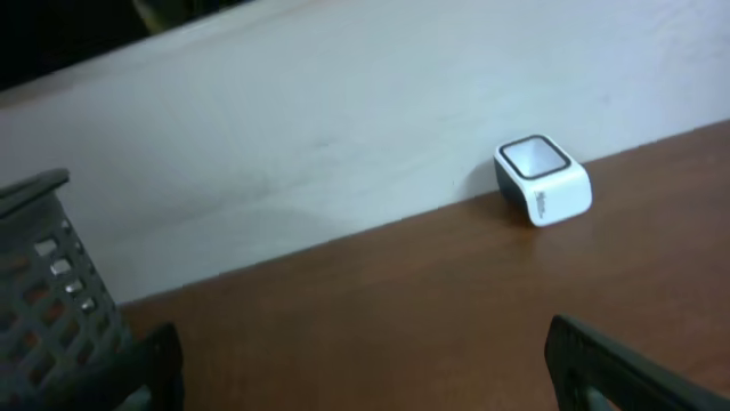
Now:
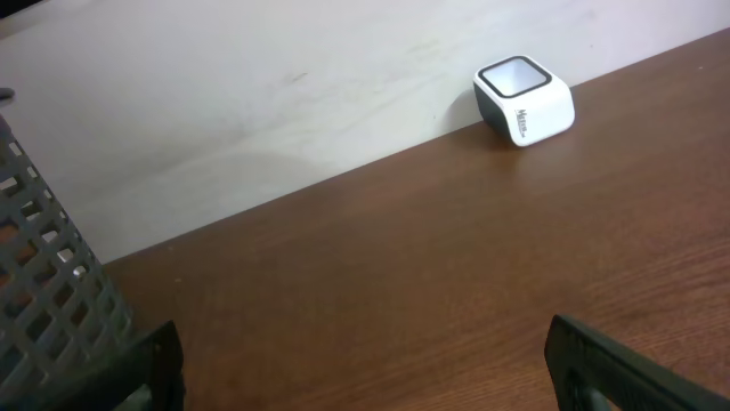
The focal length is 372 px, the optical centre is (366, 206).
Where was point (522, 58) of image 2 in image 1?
[542, 138]
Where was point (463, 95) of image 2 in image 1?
[482, 164]
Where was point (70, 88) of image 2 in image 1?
[106, 141]
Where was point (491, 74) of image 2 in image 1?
[511, 151]
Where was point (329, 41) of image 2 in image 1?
[356, 110]
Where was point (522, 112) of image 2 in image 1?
[542, 194]
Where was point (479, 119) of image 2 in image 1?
[496, 188]
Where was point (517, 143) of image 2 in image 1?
[535, 223]
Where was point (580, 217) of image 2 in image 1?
[598, 317]
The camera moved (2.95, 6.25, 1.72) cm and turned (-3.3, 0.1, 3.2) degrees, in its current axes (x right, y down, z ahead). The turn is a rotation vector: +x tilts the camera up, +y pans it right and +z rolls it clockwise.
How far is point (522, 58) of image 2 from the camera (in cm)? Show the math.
Same point in image 1: (542, 138)
Lens distortion: small
Corrected for the turn = (542, 138) rotated by (3.3, -0.1, -3.2) degrees = (539, 106)
Disparity in y = 106 - 58 = 48 px
Pixels from centre = 106 - 206 = -100 px
Depth = (focal length · move down - pixels from centre · move ahead) / disparity = (372 · 6.25 - (-100) · 1.72) / 48 = (2325 - (-172)) / 48 = 2497 / 48 = 52.0 cm
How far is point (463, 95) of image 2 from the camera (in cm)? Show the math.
Same point in image 1: (482, 164)
Lens distortion: small
Corrected for the turn = (482, 164) rotated by (3.3, -0.1, -3.2) degrees = (479, 136)
Disparity in y = 136 - 95 = 41 px
Pixels from centre = 136 - 206 = -70 px
Depth = (focal length · move down - pixels from centre · move ahead) / disparity = (372 · 6.25 - (-70) · 1.72) / 41 = (2325 - (-120.4)) / 41 = 2445.4 / 41 = 59.6 cm
